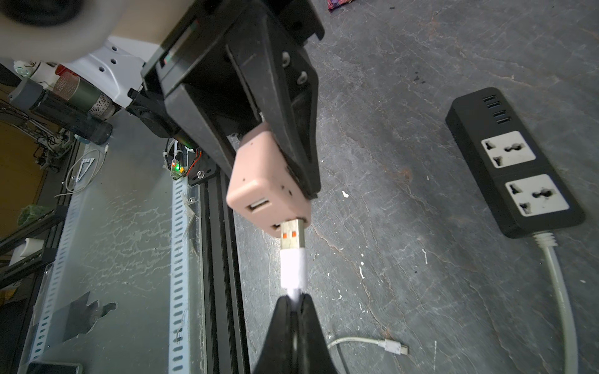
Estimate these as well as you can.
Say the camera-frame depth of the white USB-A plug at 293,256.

9.2 centimeters

